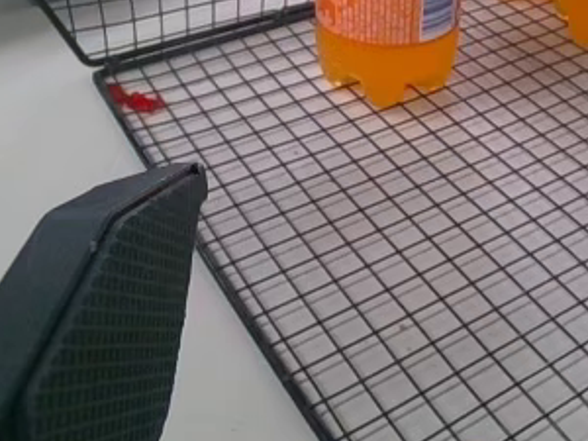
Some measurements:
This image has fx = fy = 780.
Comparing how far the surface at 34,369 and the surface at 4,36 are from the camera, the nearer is the surface at 34,369.
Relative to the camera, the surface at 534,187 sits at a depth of 11.3 inches.
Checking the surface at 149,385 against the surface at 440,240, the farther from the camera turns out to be the surface at 440,240.
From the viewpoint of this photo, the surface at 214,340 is 9.8 inches away.
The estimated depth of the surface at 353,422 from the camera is 8.8 inches.
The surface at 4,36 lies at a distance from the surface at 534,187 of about 10.7 inches.
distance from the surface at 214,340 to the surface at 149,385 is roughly 6.6 inches
